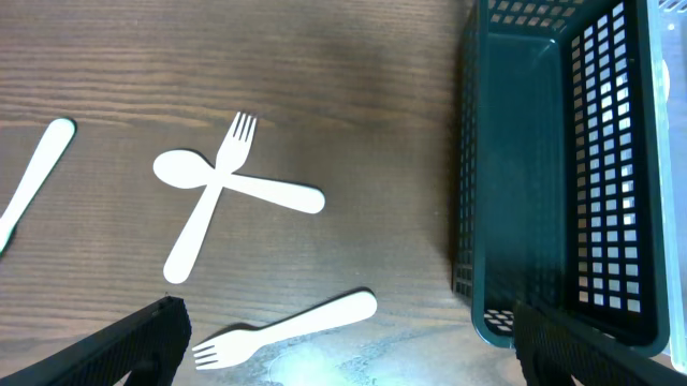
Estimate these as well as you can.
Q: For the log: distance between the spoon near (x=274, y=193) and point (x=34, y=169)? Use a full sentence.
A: A straight line from the spoon near (x=274, y=193) to point (x=34, y=169) would be 219 millimeters long.
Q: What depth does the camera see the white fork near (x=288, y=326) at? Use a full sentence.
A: Looking through the camera, the white fork near (x=288, y=326) is about 298 millimeters away.
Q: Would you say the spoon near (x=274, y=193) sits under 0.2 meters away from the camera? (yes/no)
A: no
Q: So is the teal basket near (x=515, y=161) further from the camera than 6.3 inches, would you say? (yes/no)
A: yes
